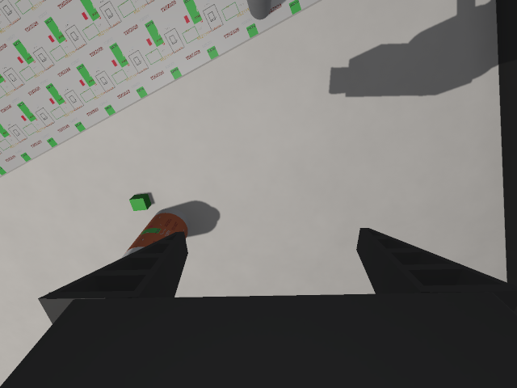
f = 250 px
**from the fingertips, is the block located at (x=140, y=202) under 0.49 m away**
yes

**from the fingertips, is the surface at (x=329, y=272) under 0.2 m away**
no

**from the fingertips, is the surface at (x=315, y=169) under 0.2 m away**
no

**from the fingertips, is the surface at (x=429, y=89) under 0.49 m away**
yes

